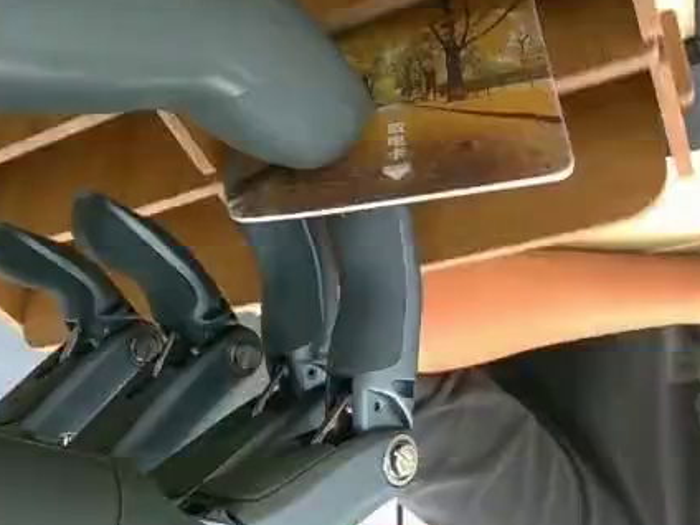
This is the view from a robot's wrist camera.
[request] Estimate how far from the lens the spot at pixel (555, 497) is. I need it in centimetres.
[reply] 46.0 centimetres
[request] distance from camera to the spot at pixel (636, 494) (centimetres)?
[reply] 49.5 centimetres
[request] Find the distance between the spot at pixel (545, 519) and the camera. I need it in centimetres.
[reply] 45.6 centimetres
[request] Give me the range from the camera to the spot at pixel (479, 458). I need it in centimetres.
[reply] 44.2 centimetres
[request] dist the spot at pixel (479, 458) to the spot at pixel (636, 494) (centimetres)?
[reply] 14.2 centimetres
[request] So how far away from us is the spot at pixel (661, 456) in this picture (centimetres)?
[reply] 50.9 centimetres
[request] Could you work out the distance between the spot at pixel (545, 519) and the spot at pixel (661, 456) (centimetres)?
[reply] 11.7 centimetres
